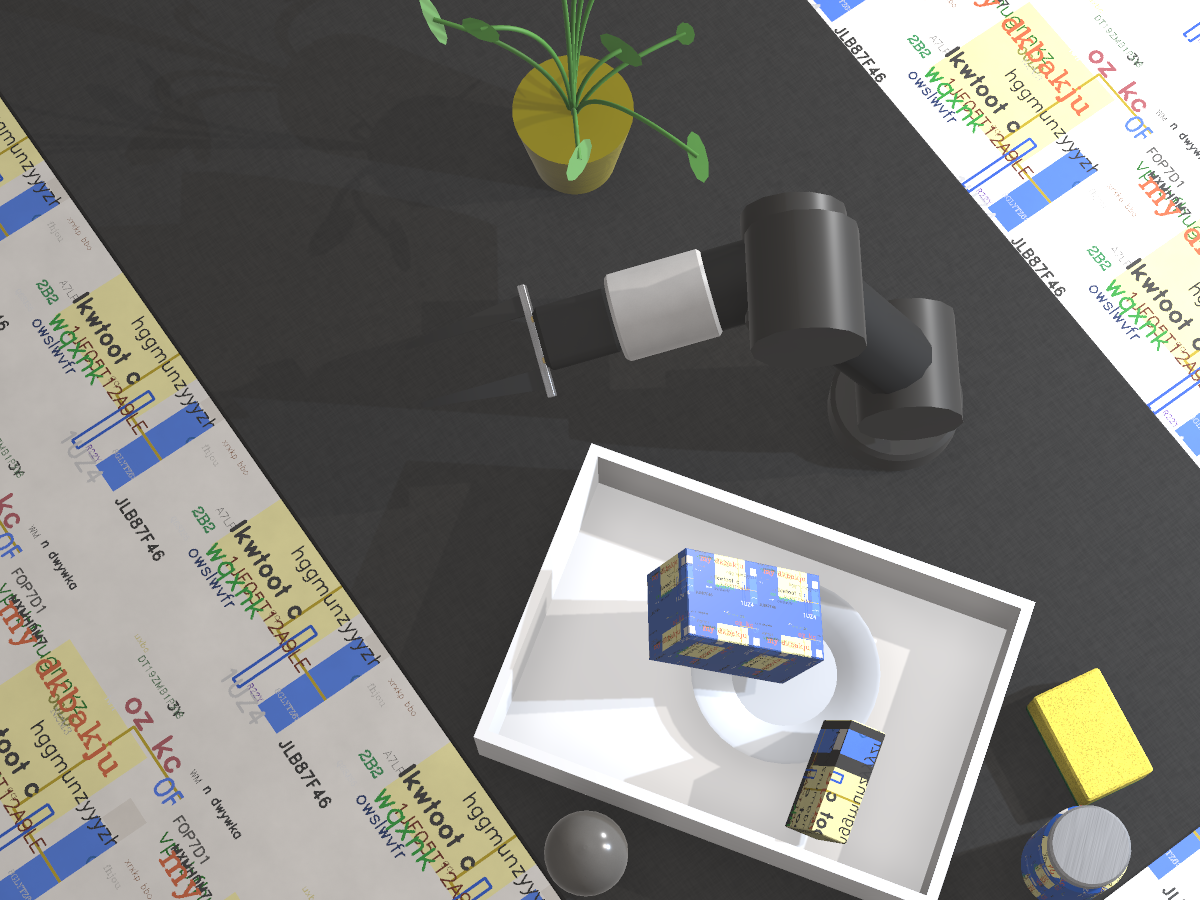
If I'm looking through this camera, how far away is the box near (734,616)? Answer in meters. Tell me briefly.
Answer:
Around 1.75 meters.
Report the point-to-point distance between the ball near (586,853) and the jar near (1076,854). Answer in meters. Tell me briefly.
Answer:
Straight line: 0.37 meters.
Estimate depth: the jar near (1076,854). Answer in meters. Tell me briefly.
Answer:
About 1.69 meters from the camera.
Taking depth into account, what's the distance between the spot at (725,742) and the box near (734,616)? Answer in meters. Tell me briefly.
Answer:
Around 0.14 meters, point to point.
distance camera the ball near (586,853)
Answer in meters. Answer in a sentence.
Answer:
That's 1.75 meters.
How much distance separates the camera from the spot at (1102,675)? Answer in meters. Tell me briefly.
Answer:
Maybe 1.82 meters.
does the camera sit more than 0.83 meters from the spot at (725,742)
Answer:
yes
